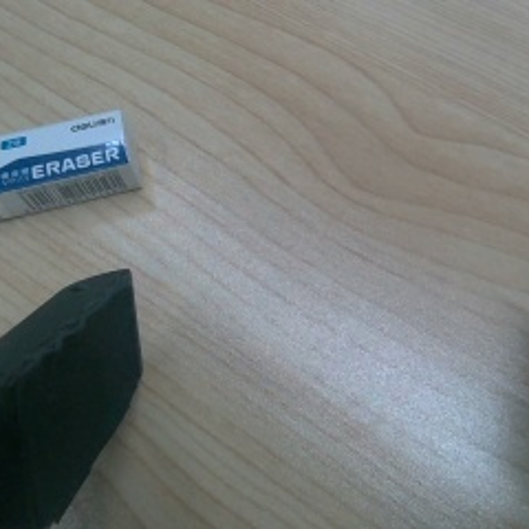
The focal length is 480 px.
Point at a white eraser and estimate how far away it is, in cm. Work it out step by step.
Position in the image: (62, 164)
Endpoints: (26, 131), (44, 211)
Apparent span = sqrt((44 - 26)**2 + (211 - 131)**2) = 82 px
Actual span ~ 1.9 cm
Distance = focal length * actual span / apparent span = 480 * 1.9 / 82 = 11.1 cm
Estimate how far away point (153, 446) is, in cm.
9.3
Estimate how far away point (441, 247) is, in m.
0.114
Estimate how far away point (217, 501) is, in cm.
8.9
